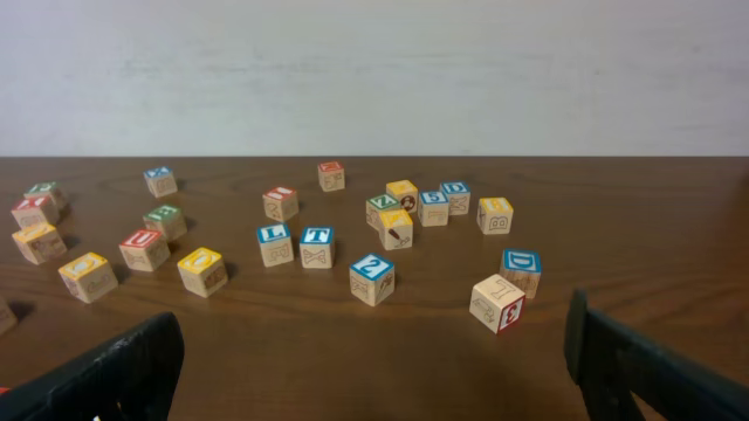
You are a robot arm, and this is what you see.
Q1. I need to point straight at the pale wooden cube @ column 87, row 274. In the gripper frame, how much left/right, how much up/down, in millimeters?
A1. left: 257 millimetres, then down: 123 millimetres

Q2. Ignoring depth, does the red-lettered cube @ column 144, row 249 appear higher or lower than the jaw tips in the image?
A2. higher

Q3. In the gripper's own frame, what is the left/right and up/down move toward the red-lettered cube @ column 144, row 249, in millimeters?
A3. left: 223 millimetres, then down: 119 millimetres

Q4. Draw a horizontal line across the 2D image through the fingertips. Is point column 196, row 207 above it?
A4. yes

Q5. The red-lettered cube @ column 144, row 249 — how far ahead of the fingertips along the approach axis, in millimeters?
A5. 246 millimetres

